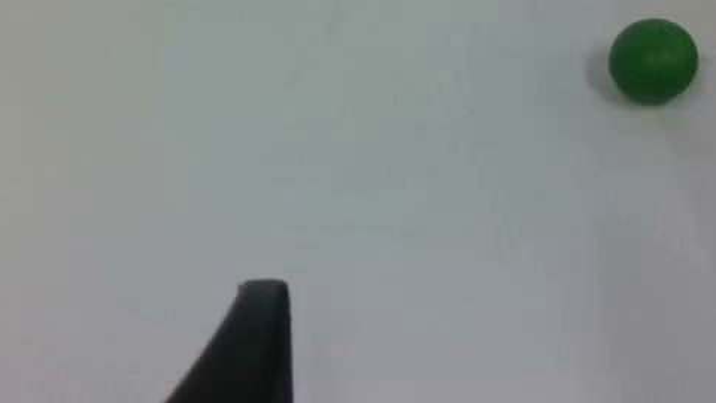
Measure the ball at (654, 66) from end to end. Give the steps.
Real size ≈ 4.5 cm
Edges: (654, 18), (654, 105)
Size in the image = 105 - 18 = 87 px
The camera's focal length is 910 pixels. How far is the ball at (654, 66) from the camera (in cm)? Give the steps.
Distance = focal length × real size / size in the image = 910 × 4.5 / 87 = 47.1 cm
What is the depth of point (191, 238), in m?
0.443
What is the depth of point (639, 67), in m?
0.466
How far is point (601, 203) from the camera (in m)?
0.448
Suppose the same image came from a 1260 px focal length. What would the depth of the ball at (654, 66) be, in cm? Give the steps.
Distance = focal length × real size / size in the image = 1260 × 4.5 / 87 = 65.2 cm
